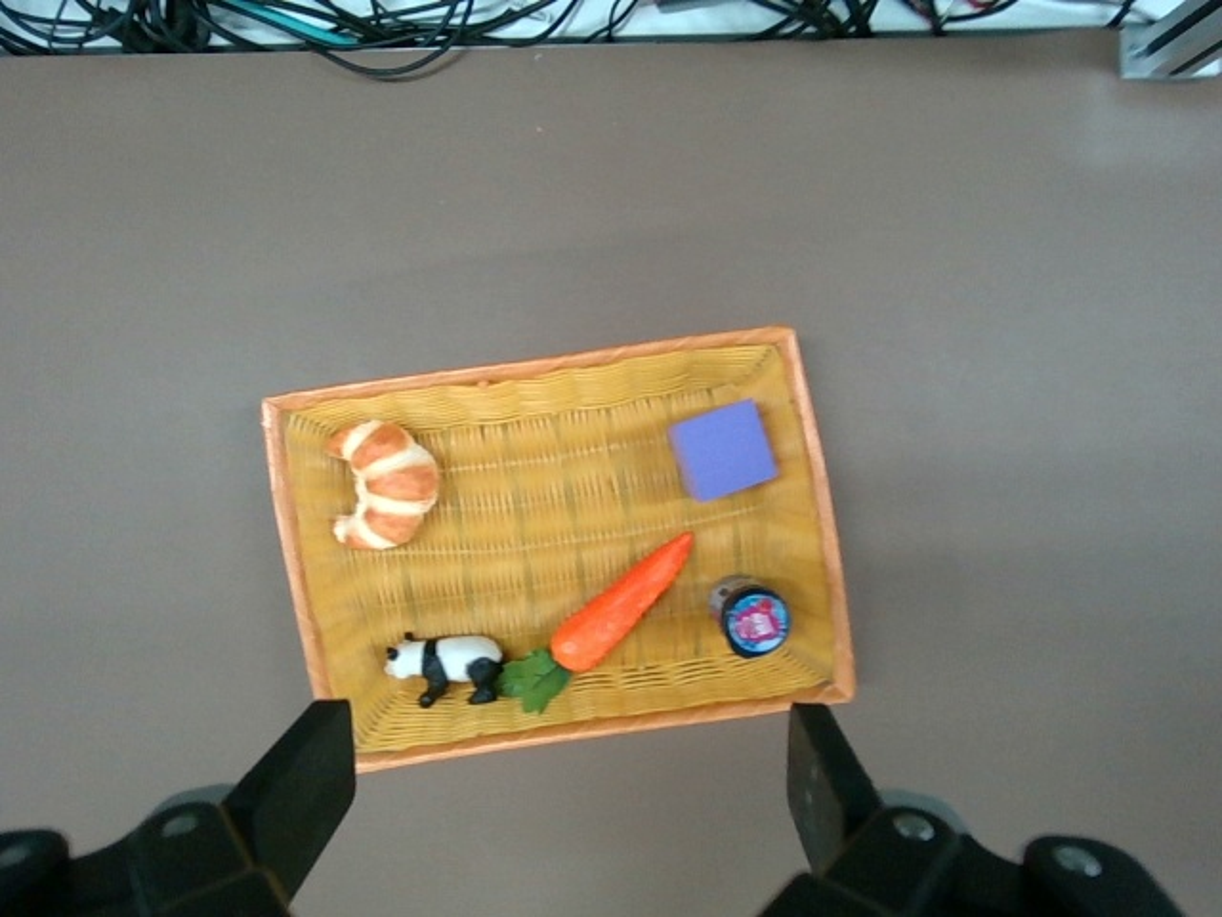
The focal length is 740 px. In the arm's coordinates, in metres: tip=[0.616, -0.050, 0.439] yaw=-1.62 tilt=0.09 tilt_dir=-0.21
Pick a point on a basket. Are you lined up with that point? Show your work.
Basket: pixel (562, 486)
Spot straight below the gripper: (597, 546)
Gap right in the image ≈ -0.027 m
Gap up in the image ≈ 0.050 m
Image right, in the arm's axes = (cos(yaw), sin(yaw)) = (cos(-1.62), sin(-1.62)) = (-0.049, -0.999)
Image up, in the arm's axes = (-sin(yaw), cos(yaw)) = (0.999, -0.049)
Move = gap right × image right + gap up × image up = -0.027 × (-0.049, -0.999) + 0.050 × (0.999, -0.049) = (0.051, 0.025) m
Goal = tip + move = (0.616, -0.050) + (0.051, 0.025) = (0.667, -0.025) m
Distance to move = √(0.051² + 0.025²) = 0.057 m
Lined up (within 0.02 m)? 0.057 ≥ 0.02, so no
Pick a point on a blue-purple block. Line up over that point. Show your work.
Blue-purple block: pixel (722, 449)
Spot straight below the gripper: (597, 546)
Gap right in the image ≈ 0.093 m
Gap up in the image ≈ 0.075 m
Image right, in the arm's axes = (cos(yaw), sin(yaw)) = (cos(-1.62), sin(-1.62)) = (-0.049, -0.999)
Image up, in the arm's axes = (-sin(yaw), cos(yaw)) = (0.999, -0.049)
Move = gap right × image right + gap up × image up = 0.093 × (-0.049, -0.999) + 0.075 × (0.999, -0.049) = (0.070, -0.097) m
Goal = tip + move = (0.616, -0.050) + (0.070, -0.097) = (0.686, -0.147) m
Distance to move = √(0.070² + (-0.097)²) = 0.120 m
Lined up to begin with (within 0.02 m)? 0.120 ≥ 0.02, so no
